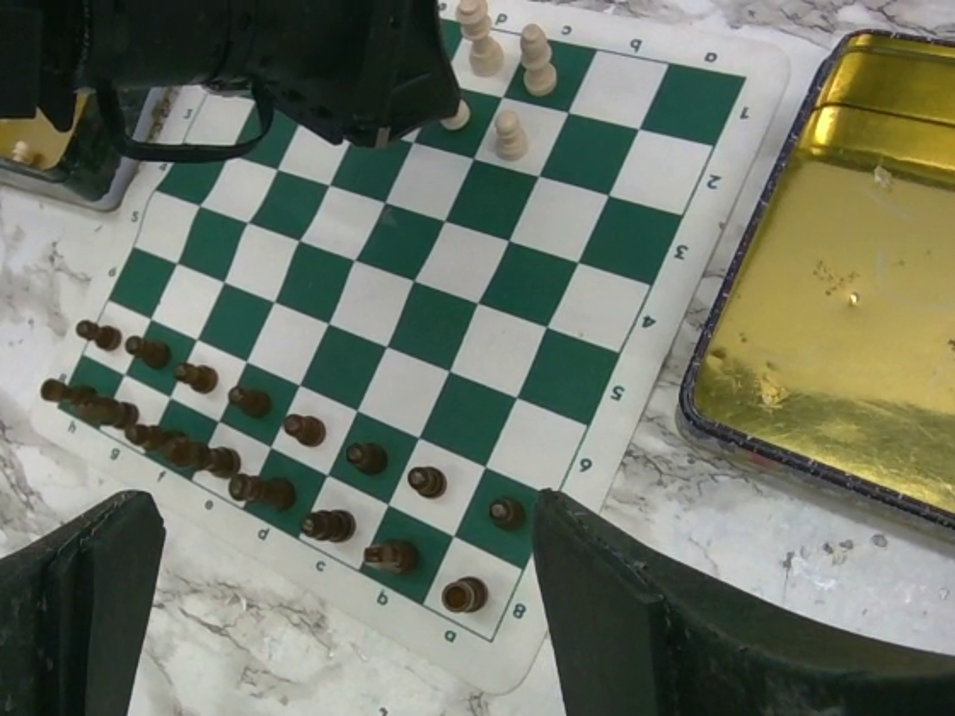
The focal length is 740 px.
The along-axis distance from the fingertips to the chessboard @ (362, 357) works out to 20 cm.
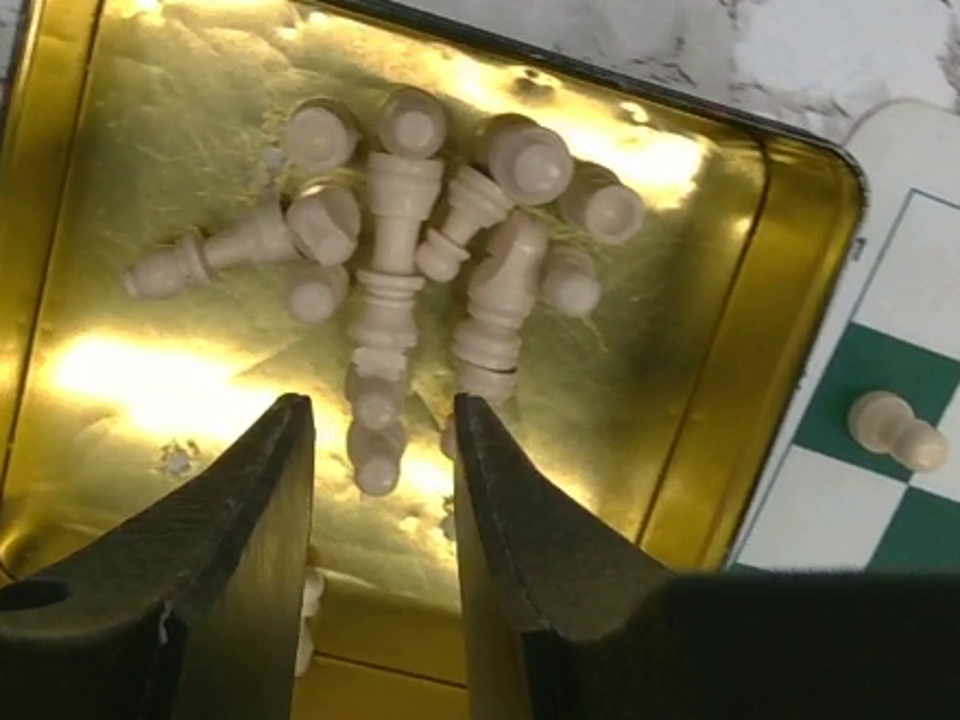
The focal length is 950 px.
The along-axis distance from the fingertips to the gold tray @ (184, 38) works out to 11 cm.
